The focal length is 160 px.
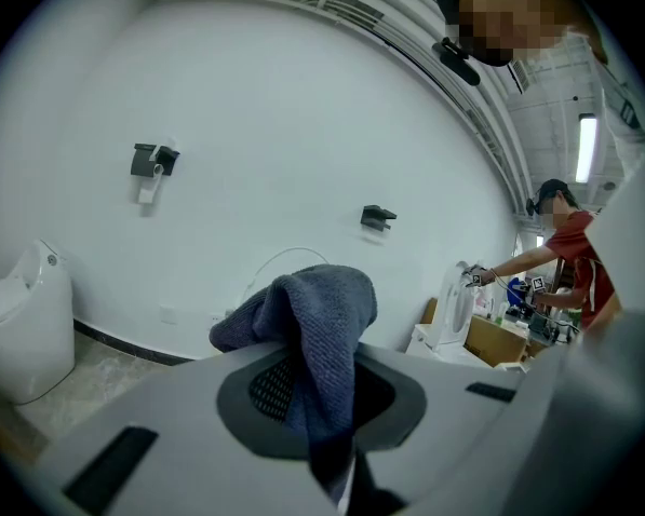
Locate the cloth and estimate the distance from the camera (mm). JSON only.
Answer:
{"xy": [317, 322], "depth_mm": 72}

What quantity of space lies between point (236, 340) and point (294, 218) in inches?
27.49

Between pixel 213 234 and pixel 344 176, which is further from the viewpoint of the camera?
pixel 344 176

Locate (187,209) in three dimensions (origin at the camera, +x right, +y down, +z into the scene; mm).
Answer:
(-576, -209, 561)

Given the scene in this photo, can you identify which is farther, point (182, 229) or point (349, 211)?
point (349, 211)

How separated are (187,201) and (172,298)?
454 millimetres

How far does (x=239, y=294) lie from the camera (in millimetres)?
704

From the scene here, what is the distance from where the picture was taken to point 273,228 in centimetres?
71.6

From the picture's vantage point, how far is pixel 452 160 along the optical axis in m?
1.134

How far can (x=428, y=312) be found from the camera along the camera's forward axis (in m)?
1.211

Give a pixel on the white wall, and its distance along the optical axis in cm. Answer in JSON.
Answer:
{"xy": [240, 117], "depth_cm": 56.0}

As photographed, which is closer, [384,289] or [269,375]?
[269,375]

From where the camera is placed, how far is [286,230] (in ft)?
2.424

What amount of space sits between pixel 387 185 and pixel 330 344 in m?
1.038

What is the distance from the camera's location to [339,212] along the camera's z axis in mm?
821

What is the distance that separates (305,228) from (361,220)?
12.62 inches

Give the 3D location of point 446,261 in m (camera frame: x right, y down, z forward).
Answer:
(1.119, 0.031, 1.277)

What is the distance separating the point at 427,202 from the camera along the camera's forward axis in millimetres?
1060

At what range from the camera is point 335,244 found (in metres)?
0.842
